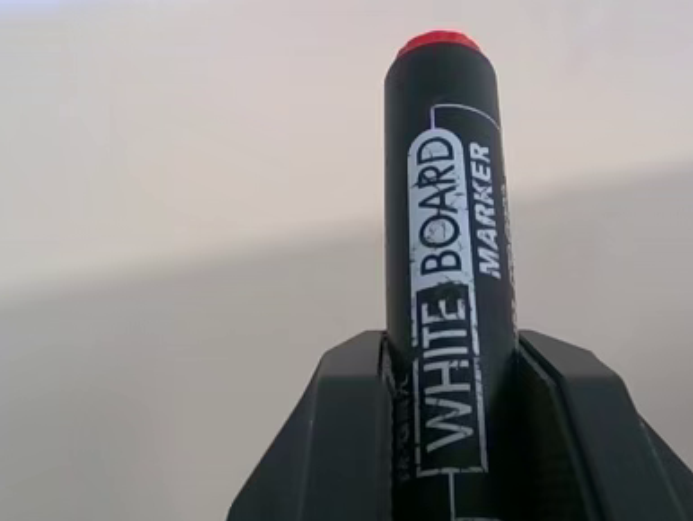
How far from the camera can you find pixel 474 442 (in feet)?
0.25

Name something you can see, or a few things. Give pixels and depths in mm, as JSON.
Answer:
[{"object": "marker", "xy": [440, 236], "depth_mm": 92}]

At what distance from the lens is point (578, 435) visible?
0.210ft

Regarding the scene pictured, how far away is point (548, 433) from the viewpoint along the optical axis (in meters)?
0.07

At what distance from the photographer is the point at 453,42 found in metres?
0.11

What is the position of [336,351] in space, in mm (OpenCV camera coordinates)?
(-1, 11, 87)

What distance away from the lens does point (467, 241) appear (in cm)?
9.1

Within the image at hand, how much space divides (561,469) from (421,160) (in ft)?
0.16

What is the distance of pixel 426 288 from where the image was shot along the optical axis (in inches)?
3.48

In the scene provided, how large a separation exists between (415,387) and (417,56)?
5.6 cm

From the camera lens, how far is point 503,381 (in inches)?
3.17

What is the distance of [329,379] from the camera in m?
0.07

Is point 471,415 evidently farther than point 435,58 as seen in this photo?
No

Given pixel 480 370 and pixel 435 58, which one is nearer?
pixel 480 370

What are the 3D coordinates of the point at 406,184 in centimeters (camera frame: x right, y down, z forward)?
(0.8, -1.0, 9.9)
